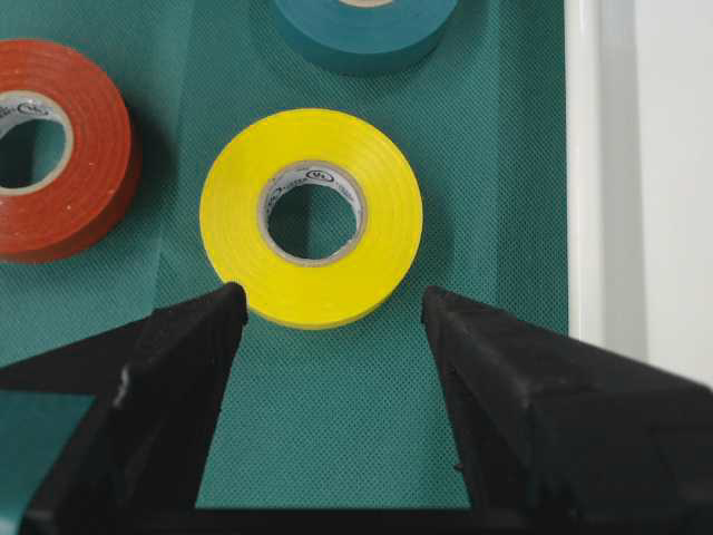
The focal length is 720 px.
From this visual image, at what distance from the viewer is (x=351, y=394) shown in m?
0.25

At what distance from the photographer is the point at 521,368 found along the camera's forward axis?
3.93 inches

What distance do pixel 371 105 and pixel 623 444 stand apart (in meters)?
0.21

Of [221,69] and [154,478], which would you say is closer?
[154,478]

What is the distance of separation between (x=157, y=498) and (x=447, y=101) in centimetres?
19.5

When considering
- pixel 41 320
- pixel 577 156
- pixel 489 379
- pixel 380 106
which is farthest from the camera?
pixel 380 106

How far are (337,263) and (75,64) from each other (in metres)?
0.11

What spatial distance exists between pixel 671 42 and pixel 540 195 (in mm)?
83

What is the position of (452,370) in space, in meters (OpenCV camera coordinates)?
(0.019, 0.017, 0.135)

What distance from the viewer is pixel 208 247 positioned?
0.774ft

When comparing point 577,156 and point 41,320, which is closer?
point 577,156

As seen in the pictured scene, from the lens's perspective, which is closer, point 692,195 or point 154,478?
point 154,478

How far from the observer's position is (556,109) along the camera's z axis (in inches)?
10.63

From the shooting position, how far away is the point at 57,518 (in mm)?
77

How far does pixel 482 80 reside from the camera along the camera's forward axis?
0.27 m

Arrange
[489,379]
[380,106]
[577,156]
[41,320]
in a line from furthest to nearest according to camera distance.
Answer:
[380,106] > [41,320] > [577,156] > [489,379]

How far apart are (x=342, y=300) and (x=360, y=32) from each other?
9.5cm

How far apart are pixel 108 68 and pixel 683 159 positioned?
21.5cm

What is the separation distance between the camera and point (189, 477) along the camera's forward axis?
119mm

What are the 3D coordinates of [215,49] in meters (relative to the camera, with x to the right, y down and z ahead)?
(-0.051, -0.084, 0.268)

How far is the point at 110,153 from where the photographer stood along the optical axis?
24.0 centimetres

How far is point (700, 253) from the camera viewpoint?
0.865 feet

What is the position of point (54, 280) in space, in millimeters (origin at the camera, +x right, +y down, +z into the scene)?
(-103, 1, 249)
